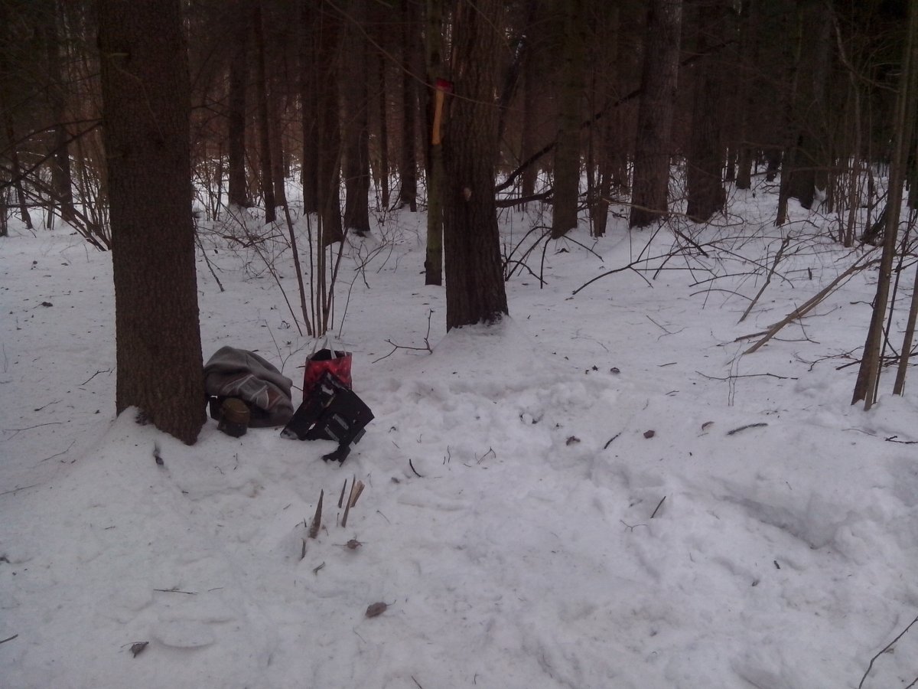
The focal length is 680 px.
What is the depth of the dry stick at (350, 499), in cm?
338.6
